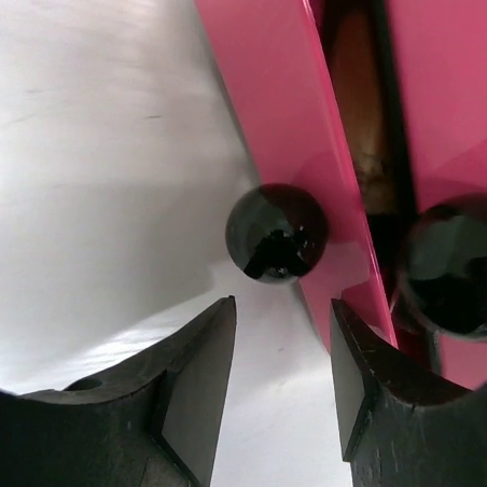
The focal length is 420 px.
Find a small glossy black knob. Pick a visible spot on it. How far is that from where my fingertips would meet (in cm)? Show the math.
Where the fingertips would meet: at (280, 310), depth ~ 14.9 cm
Small glossy black knob: at (277, 231), depth ~ 11.4 cm
Ahead = object depth - fingertip depth = 11.4 - 14.9 = -3.5 cm
Right of the fingertips ~ 0.0 cm
Down from the fingertips ~ -2.6 cm
Straight-line distance = sqrt(ahead**2 + right**2 + down**2) = sqrt((-3.5)**2 + 0.0**2 + (-2.6)**2) = 4.4 cm
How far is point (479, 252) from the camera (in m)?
0.083
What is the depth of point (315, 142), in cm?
11.4
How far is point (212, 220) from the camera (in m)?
0.150
